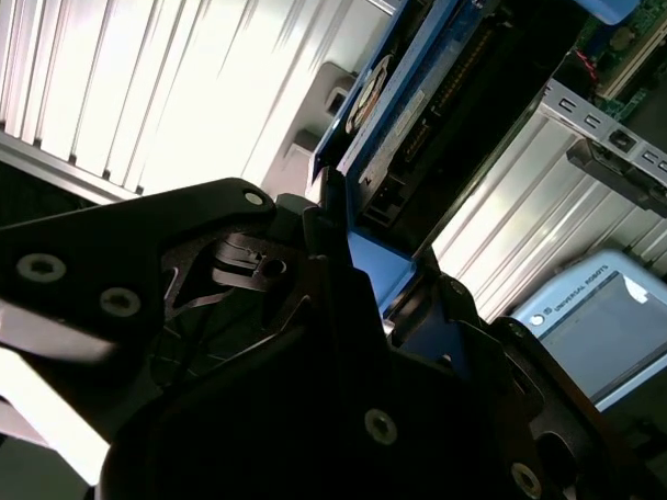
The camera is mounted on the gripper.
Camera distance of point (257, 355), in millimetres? 77 millimetres
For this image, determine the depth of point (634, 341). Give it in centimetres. 56.5 centimetres
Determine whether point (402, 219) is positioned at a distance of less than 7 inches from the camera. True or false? true
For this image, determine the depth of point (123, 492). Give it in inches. 2.1 inches
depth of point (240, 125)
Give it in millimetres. 471 millimetres
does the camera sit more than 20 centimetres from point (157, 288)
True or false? false
